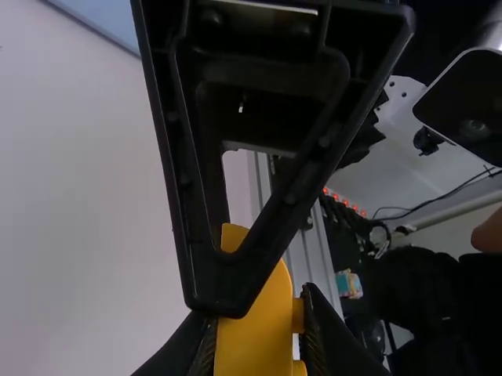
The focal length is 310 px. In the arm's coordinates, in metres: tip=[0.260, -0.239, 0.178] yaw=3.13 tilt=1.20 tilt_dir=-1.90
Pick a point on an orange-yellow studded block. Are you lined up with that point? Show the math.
Orange-yellow studded block: pixel (253, 344)
Spot straight below the gripper: (78, 367)
Error right in the image: about -0.008 m (measured in the arm's xy plane; from this camera angle, the point appears right of the landing spot)
Error up in the image: about -0.014 m (measured in the arm's xy plane; from this camera angle, the point appears above the landing spot)
Image right, in the arm's axes = (cos(yaw), sin(yaw)) = (cos(3.13), sin(3.13)) = (-1.000, 0.012)
Image up, in the arm's axes = (-sin(yaw), cos(yaw)) = (-0.012, -1.000)
Move = error right * image right + error up * image up = -0.008 * (-1.000, 0.012) + (-0.014) * (-0.012, -1.000) = (0.008, 0.014) m
Goal = tip + move = (0.260, -0.239) + (0.008, 0.014) = (0.268, -0.225) m
Length of the move = sqrt(0.008^2 + 0.014^2) = 0.016 m
Lined up (within 0.02 m)? 0.016 < 0.02, so yes
